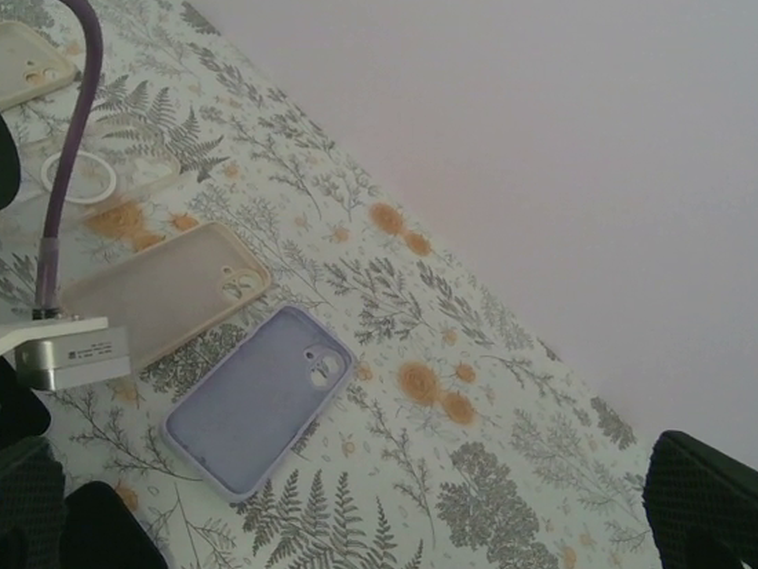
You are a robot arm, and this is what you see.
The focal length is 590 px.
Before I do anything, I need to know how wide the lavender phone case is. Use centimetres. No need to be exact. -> Best guess: 8 centimeters.
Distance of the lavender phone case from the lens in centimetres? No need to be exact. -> The lavender phone case sits about 40 centimeters away.
